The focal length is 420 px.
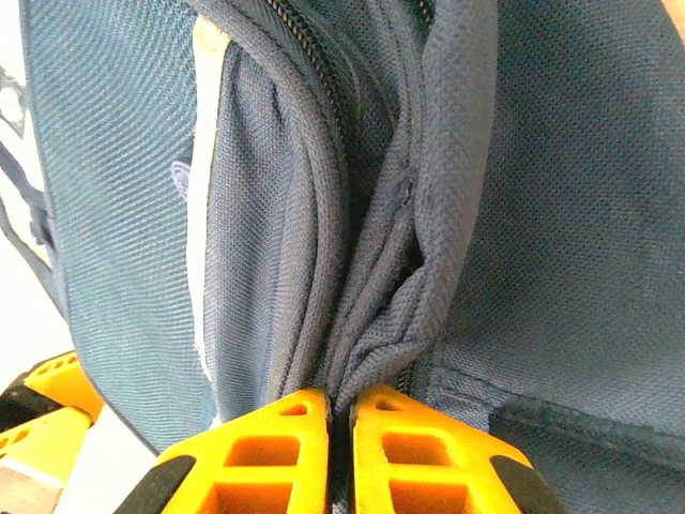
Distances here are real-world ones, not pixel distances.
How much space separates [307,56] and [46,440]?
29.0cm

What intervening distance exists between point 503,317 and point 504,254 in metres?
0.017

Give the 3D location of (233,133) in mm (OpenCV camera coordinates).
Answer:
(-25, -28, 94)

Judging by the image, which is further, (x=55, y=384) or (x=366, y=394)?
(x=55, y=384)

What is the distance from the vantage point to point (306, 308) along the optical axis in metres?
0.090

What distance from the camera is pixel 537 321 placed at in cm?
10.6

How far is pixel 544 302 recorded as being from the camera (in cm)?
10.4

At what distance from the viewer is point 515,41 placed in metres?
0.090

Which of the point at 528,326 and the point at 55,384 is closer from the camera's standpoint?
the point at 528,326

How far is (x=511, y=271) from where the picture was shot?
0.343 feet

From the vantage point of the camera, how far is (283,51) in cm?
8.1

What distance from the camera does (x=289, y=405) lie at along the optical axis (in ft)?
0.265

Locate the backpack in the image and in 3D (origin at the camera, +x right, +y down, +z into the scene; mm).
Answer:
(558,214), at (50, -10, 97)

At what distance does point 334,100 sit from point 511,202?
0.160 ft

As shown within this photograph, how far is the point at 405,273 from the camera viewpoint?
0.276 ft

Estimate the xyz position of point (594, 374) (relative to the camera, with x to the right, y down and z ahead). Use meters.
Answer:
(0.063, 0.030, 0.104)
